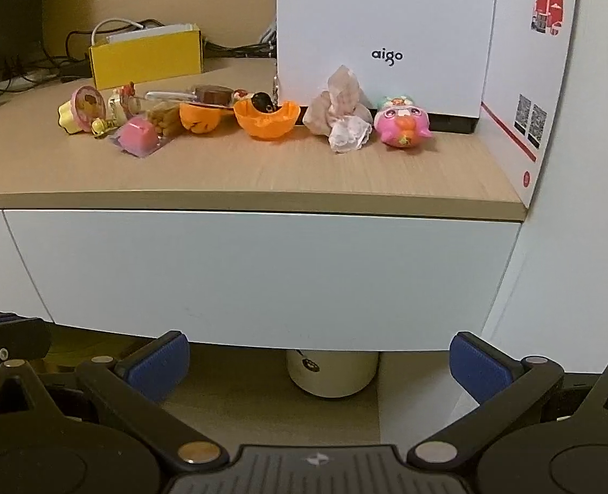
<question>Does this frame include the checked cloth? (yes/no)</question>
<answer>no</answer>
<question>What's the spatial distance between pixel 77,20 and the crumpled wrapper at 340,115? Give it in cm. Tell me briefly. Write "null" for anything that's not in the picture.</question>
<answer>71.6 cm or so.</answer>
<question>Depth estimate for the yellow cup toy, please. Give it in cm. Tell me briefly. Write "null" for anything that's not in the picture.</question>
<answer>37.4 cm or so.</answer>
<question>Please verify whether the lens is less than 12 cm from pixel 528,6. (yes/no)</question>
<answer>no</answer>
